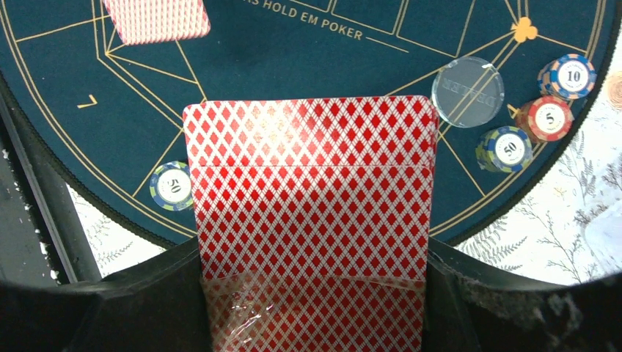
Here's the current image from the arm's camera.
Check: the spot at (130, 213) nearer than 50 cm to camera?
Yes.

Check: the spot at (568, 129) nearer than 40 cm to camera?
Yes.

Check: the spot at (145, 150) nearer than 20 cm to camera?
No.

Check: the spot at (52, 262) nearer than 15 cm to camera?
No.

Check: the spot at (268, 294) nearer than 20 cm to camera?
Yes.

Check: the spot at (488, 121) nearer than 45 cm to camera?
Yes.

